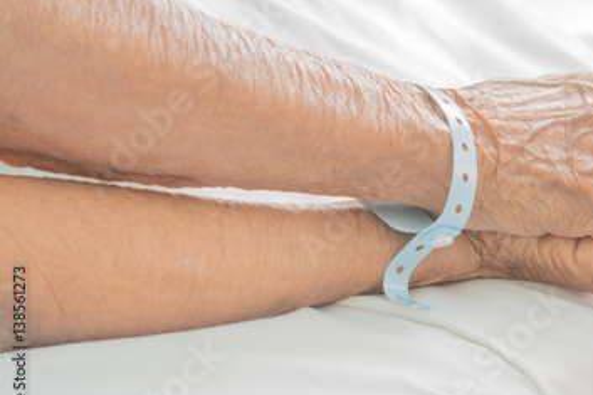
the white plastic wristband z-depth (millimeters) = 733
